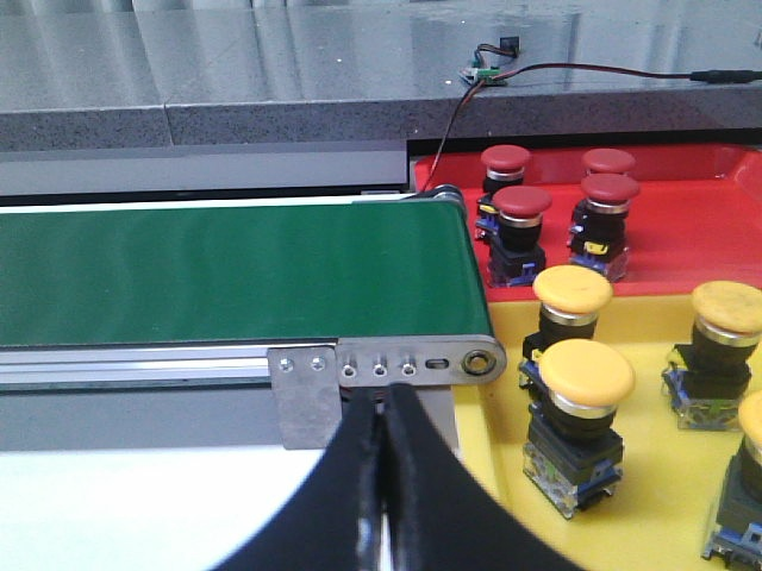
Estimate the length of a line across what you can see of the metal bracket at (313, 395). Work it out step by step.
Physical span ≈ 3.2 cm
Endpoints: (276, 400), (339, 393)
Span in pixels = sqrt((339 - 276)^2 + (400 - 393)^2) = 63 px
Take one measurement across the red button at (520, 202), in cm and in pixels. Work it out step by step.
Physical span ≈ 3.6 cm
Endpoints: (493, 202), (550, 202)
Span in pixels = 550 - 493 = 57 px
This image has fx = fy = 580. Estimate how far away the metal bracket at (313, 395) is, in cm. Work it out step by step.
Depth = focal length * physical span / span in pixels = 580 * 3.2 / 63 = 29.5 cm
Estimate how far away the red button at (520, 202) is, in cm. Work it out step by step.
Depth = focal length * physical span / span in pixels = 580 * 3.6 / 57 = 36.6 cm
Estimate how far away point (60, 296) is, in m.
0.326
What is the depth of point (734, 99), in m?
0.529
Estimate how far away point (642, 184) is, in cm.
57.5
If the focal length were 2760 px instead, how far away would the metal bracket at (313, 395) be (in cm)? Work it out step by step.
Depth = focal length * physical span / span in pixels = 2760 * 3.2 / 63 = 140.2 cm
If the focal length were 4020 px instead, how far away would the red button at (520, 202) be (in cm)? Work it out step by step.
Depth = focal length * physical span / span in pixels = 4020 * 3.6 / 57 = 253.9 cm
